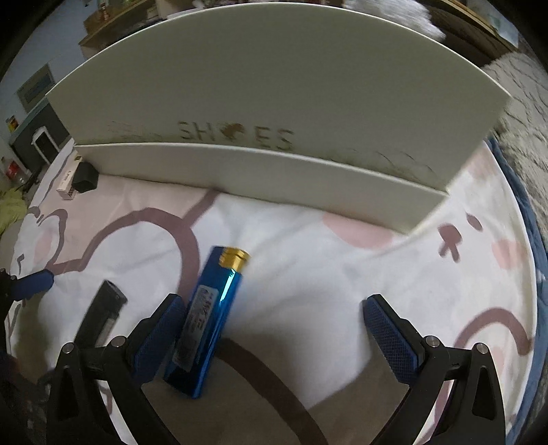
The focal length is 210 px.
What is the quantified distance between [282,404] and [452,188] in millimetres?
201

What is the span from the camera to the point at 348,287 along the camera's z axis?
0.103m

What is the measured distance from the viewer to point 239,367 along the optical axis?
8.6 centimetres

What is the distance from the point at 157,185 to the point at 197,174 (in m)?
0.042

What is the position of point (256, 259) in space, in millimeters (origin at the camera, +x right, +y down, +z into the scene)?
(-10, 13, 111)

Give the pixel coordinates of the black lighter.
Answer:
[101, 316]

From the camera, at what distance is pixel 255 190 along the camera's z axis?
12.5 centimetres

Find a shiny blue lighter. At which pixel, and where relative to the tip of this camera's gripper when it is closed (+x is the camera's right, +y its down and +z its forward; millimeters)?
[205,318], offset (-35, 3, -37)

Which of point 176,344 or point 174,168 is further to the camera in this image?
point 174,168

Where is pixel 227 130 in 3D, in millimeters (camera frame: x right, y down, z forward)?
(-26, -56, 101)

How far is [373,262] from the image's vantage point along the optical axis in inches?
4.27

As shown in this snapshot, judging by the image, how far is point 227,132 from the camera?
0.102 meters

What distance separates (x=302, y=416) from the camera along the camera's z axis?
0.239 feet

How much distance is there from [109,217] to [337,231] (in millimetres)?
167

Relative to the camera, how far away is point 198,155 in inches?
4.43

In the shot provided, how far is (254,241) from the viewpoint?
116mm

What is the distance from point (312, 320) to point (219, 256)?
5.7 cm

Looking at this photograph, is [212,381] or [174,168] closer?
[212,381]

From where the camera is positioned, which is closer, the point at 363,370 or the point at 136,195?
the point at 363,370
